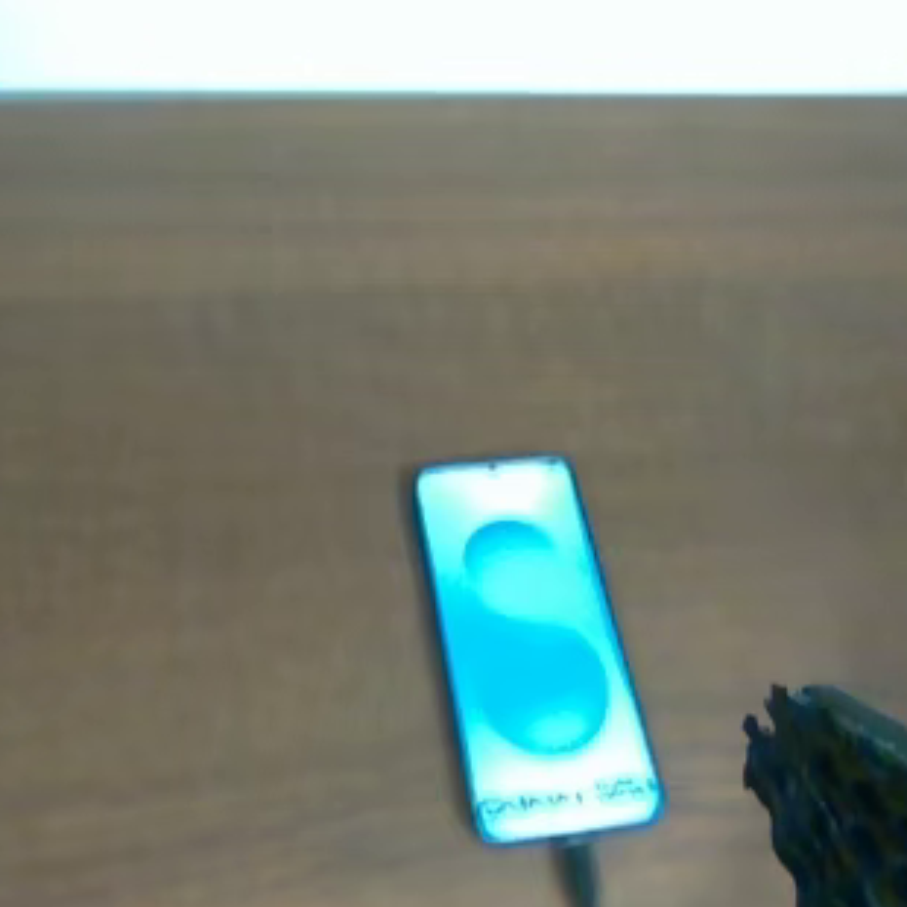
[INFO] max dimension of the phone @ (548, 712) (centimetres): 15.9
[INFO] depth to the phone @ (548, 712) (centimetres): 38.6
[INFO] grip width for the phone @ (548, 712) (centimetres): 7.5
